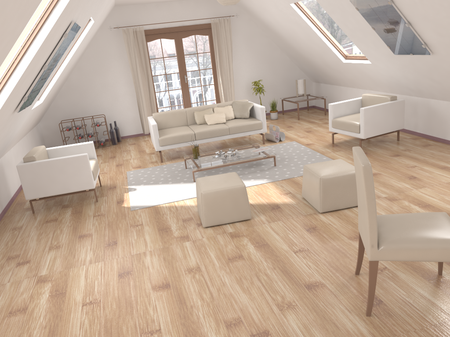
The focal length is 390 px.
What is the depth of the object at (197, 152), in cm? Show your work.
Endpoints: (196, 144), (197, 158)
Actual size ≈ 19.2 cm
Size in pixels = √((197 - 196)² + (158 - 144)²) = 14 px
Depth = focal length · actual size / size in pixels = 390 · 19.2 / 14 = 534.9 cm
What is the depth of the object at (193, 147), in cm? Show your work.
Endpoints: (191, 138), (198, 158)
Actual size ≈ 29.0 cm
Size in pixels = √((198 - 191)² + (158 - 138)²) = 21 px
Depth = focal length · actual size / size in pixels = 390 · 29.0 / 21 = 538.6 cm
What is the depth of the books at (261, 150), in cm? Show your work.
Endpoints: (252, 152), (269, 147)
Actual size ≈ 24.3 cm
Size in pixels = √((269 - 252)² + (152 - 147)²) = 18 px
Depth = focal length · actual size / size in pixels = 390 · 24.3 / 18 = 526.5 cm
